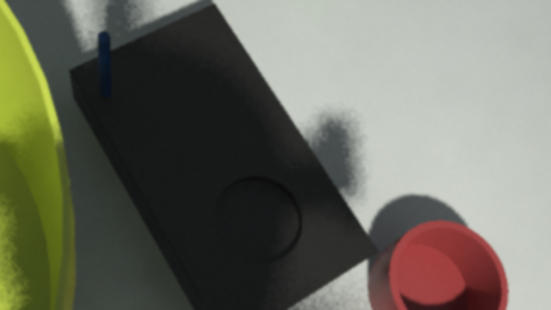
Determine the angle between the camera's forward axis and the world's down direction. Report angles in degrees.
23
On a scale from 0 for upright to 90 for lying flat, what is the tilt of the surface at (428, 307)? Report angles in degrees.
90
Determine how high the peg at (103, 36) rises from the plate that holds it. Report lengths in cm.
4
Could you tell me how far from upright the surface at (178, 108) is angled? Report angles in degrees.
90
